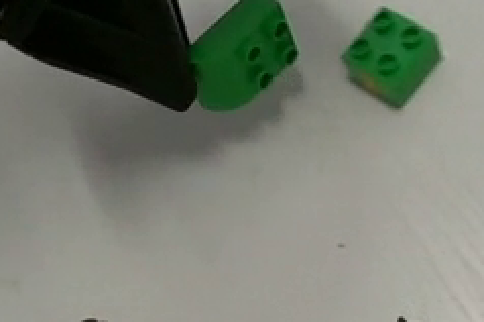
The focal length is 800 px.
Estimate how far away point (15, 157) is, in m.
0.430
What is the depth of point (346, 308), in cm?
33.6
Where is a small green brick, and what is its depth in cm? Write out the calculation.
Pixel: (247, 47)
Edges: (198, 94), (283, 15)
Apparent size = √((283 - 198)² + (94 - 15)²) = 116 px
Actual size ≈ 4.9 cm
Depth = focal length × actual size / apparent size = 800 × 4.9 / 116 = 33.8 cm
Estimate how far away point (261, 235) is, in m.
0.363
